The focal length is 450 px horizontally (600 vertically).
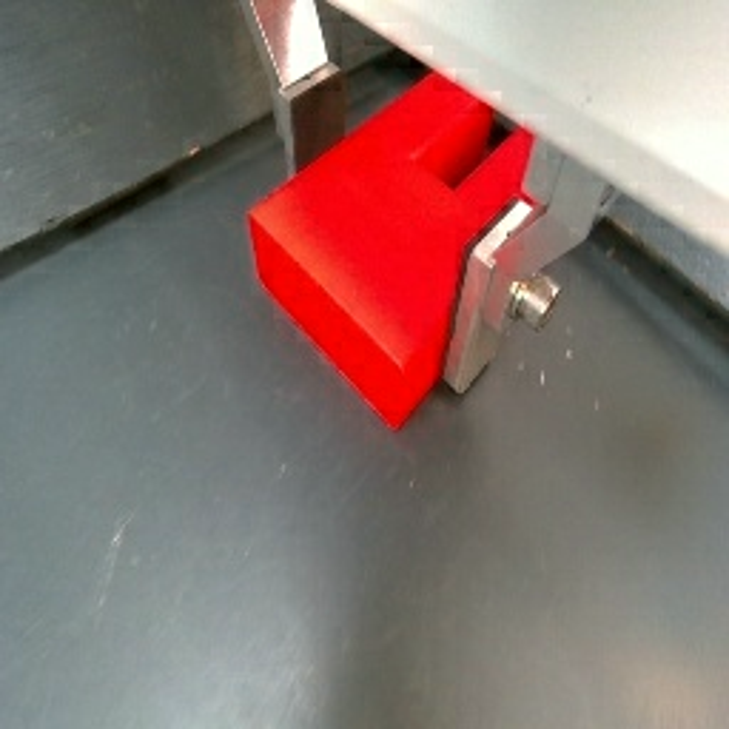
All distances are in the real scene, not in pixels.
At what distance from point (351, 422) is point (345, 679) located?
5.1cm

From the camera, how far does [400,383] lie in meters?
0.121

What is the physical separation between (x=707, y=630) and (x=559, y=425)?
50 millimetres

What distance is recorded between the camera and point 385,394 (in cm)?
12.7

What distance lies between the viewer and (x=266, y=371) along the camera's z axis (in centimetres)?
13.8

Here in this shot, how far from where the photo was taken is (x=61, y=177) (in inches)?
5.94

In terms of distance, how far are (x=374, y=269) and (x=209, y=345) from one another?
5.6 centimetres

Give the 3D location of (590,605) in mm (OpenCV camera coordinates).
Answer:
(59, 45, 111)

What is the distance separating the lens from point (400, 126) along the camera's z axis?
0.164 meters

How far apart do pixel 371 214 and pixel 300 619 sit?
0.090m

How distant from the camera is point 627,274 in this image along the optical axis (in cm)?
16.2

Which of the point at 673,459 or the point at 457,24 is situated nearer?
the point at 457,24

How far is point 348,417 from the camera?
0.132m

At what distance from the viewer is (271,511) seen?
0.119 meters

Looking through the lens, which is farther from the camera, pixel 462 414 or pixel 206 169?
pixel 206 169

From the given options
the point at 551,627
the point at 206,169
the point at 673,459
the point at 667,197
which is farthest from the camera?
the point at 206,169

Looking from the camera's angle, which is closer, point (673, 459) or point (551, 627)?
point (551, 627)

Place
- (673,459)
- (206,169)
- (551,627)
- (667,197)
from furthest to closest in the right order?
(206,169) → (673,459) → (551,627) → (667,197)

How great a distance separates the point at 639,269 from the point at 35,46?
21.3cm

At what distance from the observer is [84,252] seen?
0.515 ft

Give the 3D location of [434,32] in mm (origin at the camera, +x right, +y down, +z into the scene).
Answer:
(14, -44, 77)

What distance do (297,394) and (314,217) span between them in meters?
0.041

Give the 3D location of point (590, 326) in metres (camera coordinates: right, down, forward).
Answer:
(0.080, -0.011, 0.151)
